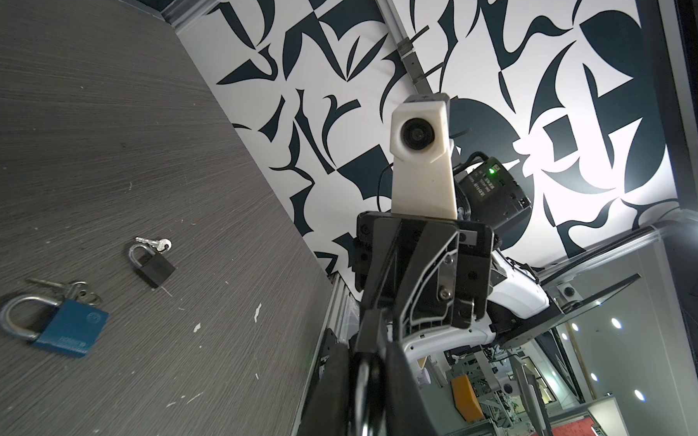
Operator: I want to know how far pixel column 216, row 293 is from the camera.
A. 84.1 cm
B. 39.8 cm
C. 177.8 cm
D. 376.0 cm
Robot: B. 39.8 cm
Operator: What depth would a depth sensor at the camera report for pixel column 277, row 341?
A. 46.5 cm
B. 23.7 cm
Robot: A. 46.5 cm
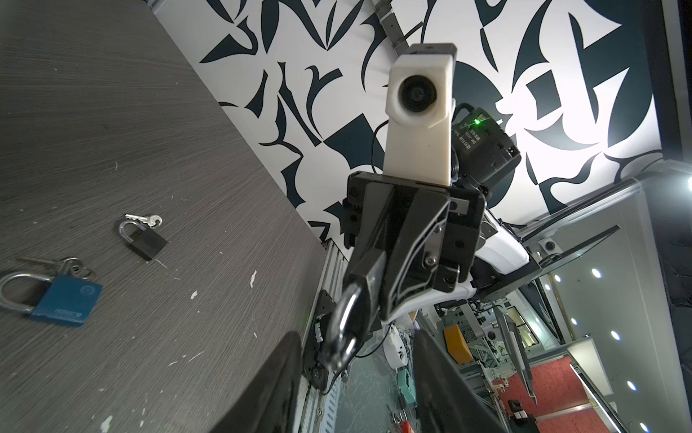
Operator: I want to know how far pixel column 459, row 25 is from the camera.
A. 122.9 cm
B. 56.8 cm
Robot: B. 56.8 cm
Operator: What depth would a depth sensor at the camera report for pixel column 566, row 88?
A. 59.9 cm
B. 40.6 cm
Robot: A. 59.9 cm
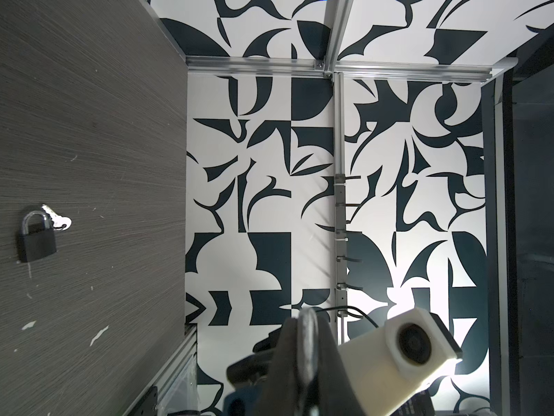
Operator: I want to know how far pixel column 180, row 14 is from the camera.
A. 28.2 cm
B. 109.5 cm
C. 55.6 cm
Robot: C. 55.6 cm
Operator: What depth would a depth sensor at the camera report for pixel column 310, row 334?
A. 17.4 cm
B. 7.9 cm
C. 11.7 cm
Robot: B. 7.9 cm
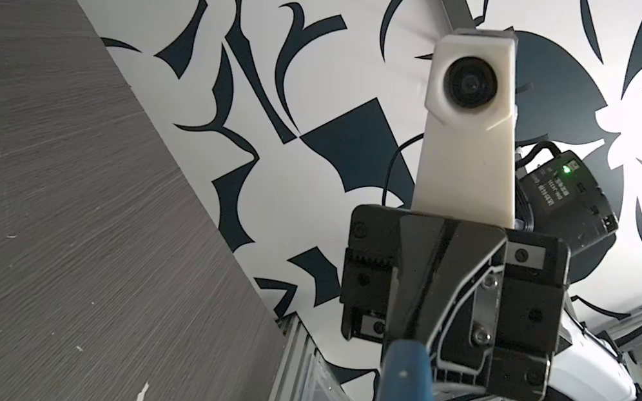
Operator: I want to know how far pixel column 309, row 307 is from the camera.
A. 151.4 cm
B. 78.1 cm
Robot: B. 78.1 cm
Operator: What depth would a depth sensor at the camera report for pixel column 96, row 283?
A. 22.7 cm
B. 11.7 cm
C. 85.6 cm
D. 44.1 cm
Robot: D. 44.1 cm
